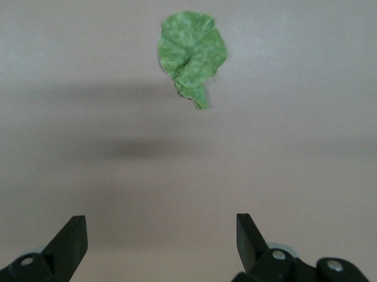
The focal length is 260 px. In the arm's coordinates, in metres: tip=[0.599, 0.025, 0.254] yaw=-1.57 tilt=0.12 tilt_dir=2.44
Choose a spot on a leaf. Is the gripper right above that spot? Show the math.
Leaf: pixel (191, 52)
Where the gripper would land: (183, 128)
Error right in the picture: about 0.013 m
Error up in the picture: about 0.121 m
Picture right, in the arm's axes = (cos(yaw), sin(yaw)) = (cos(-1.57), sin(-1.57)) = (0.001, -1.000)
Picture up, in the arm's axes = (-sin(yaw), cos(yaw)) = (1.000, 0.001)
Move = error right * picture right + error up * picture up = 0.013 * (0.001, -1.000) + 0.121 * (1.000, 0.001) = (0.121, -0.013) m
Goal = tip + move = (0.599, 0.025) + (0.121, -0.013) = (0.720, 0.012) m
Distance to move = sqrt(0.121^2 + (-0.013)^2) = 0.122 m
Lined up (within 0.02 m)? 0.122 >= 0.02, so no
